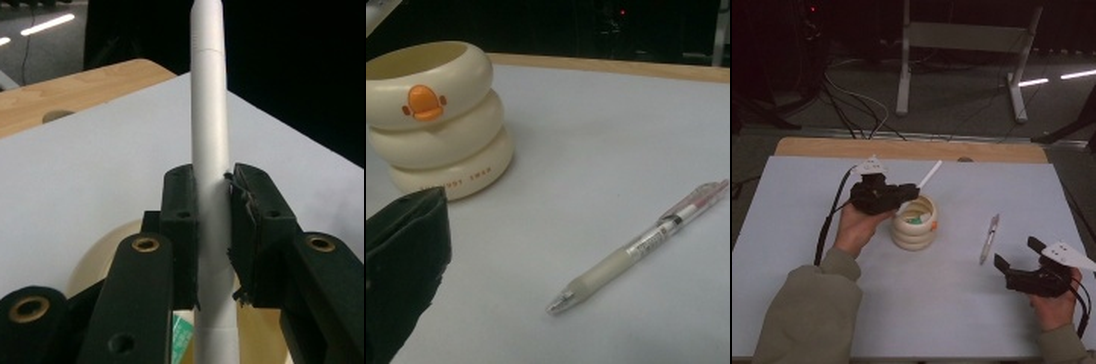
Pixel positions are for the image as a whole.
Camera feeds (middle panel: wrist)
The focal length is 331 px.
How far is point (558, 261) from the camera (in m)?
0.20
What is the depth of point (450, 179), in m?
0.24
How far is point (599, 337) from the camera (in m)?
0.16
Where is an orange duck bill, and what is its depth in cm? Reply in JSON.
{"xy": [422, 100], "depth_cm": 20.0}
